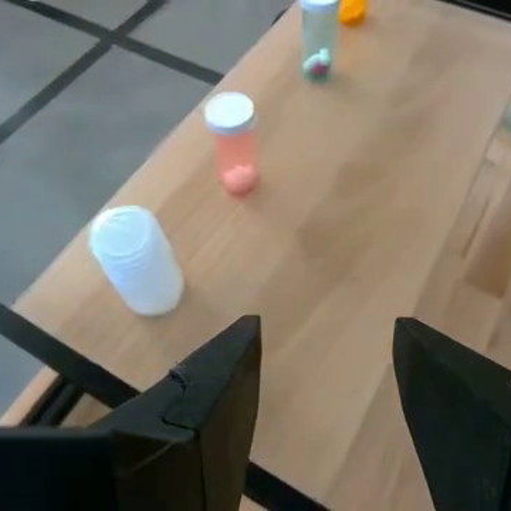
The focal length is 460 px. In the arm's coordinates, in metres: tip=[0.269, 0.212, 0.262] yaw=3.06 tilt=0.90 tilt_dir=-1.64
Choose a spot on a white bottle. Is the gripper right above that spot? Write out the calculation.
White bottle: at (134, 259)
Where the gripper would land: (319, 441)
Gap right in the picture ≈ -0.083 m
Gap up in the picture ≈ 0.066 m
Picture right, in the arm's axes = (cos(yaw), sin(yaw)) = (cos(3.06), sin(3.06)) = (-0.997, 0.082)
Picture up, in the arm's axes = (-sin(yaw), cos(yaw)) = (-0.082, -0.997)
Move = gap right × picture right + gap up × picture up = -0.083 × (-0.997, 0.082) + 0.066 × (-0.082, -0.997) = (0.077, -0.073) m
Target = tip + move = (0.269, 0.212) + (0.077, -0.073) = (0.346, 0.139) m
Distance to move = √(0.077² + (-0.073)²) = 0.106 m
Lined up (within 0.02 m)? 0.106 ≥ 0.02, so no
